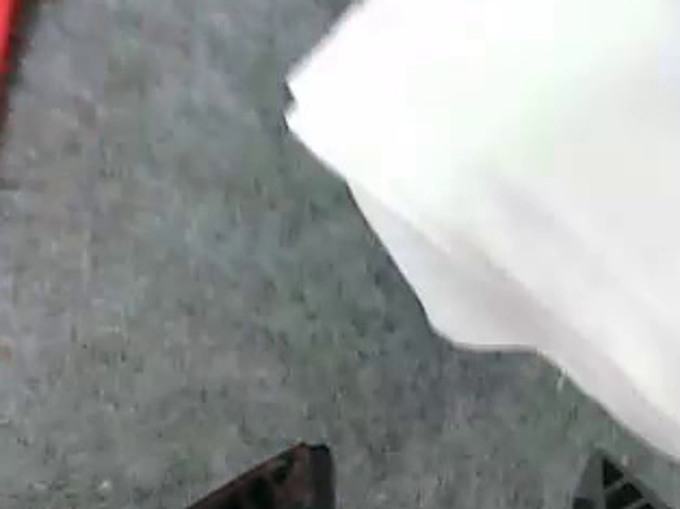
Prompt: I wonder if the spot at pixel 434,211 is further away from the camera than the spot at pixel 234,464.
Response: Nope.

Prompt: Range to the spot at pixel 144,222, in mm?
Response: 243

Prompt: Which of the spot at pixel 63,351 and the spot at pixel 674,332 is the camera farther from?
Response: spot at pixel 63,351

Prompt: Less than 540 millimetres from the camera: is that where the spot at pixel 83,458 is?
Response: Yep.

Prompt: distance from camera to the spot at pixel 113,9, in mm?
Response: 236

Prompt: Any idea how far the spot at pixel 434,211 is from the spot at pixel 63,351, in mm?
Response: 112

